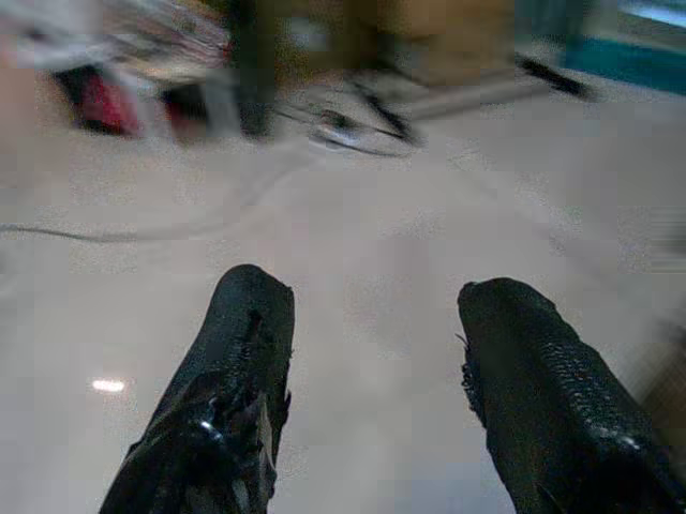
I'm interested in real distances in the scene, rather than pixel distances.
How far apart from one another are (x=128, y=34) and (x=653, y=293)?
1.291 metres

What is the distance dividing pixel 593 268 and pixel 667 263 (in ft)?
0.500

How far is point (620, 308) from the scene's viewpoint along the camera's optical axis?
0.828 meters

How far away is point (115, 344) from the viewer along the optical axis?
840 mm

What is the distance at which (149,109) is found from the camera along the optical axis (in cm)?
114.2

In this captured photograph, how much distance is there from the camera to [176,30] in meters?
1.040

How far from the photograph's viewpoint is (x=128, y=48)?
1.045 m

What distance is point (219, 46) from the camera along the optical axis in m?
1.101

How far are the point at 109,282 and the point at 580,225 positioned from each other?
103.9 cm

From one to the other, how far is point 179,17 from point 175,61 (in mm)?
100

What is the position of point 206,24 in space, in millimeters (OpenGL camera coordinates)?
(-345, 576, -1071)

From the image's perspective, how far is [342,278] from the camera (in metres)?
0.891

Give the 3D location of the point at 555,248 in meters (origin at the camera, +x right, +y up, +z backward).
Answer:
(0.449, 0.011, -0.915)

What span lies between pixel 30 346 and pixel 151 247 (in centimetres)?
30.2

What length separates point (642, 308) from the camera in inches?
32.55

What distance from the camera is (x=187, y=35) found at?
1057 millimetres

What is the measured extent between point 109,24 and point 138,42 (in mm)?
95

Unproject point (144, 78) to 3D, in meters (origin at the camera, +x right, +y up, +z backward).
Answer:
(-0.504, 0.443, -1.081)
